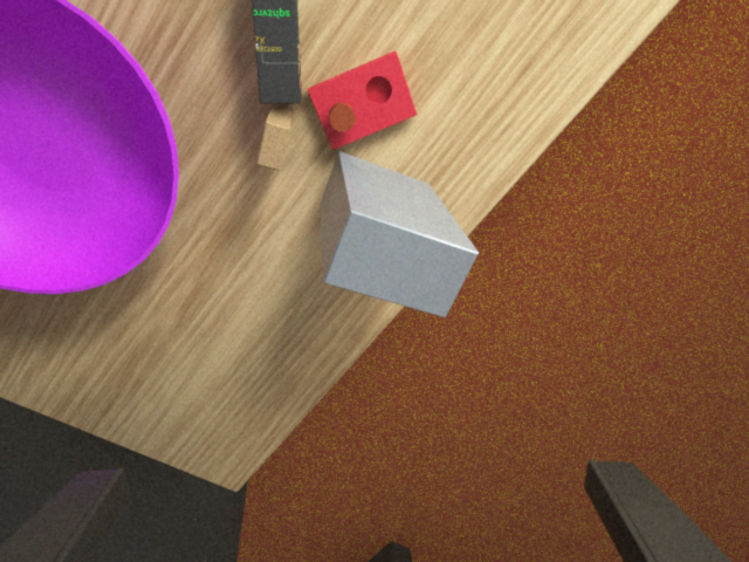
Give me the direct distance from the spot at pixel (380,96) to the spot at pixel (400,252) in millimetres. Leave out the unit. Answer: 147
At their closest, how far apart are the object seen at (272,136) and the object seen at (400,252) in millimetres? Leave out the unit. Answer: 39
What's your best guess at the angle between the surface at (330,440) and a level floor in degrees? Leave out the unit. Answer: 0
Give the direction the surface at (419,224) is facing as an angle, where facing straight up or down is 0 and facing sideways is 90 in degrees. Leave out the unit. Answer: 90
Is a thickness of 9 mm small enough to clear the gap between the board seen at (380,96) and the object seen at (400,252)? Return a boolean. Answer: False
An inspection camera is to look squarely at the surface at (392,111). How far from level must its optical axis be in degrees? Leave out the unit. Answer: 90
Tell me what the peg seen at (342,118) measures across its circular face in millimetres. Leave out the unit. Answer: 18
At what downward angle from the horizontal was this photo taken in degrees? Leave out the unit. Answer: 62
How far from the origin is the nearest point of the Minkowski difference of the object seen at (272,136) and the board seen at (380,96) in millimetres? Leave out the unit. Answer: 16
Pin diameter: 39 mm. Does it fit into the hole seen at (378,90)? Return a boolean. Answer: False
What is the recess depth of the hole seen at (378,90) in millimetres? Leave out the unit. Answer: 8
